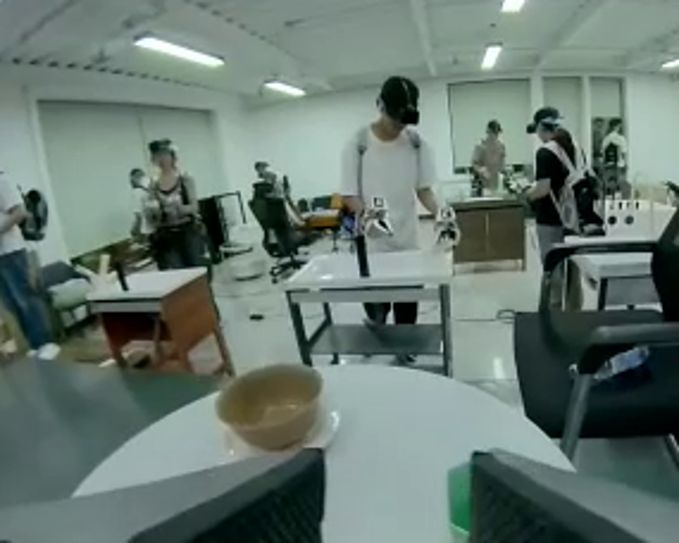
How far from the camera would you say pixel x=160, y=25 is (metres)? Answer in a sentence.
Its depth is about 3.0 metres.
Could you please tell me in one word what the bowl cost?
Unknown
Depth to the bowl at x=272, y=406, please. Report lengths in metres. Answer in a sentence.
It's 0.4 metres away.
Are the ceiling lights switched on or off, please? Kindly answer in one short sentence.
The ceiling lights are switched on.
Is the spot at x=458, y=496 less than 0.1 metres from the camera?
Nope
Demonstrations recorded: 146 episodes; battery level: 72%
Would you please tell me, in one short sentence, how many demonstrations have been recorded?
146 episodes have been recorded.
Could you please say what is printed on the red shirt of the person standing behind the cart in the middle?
That person's shirt is white.
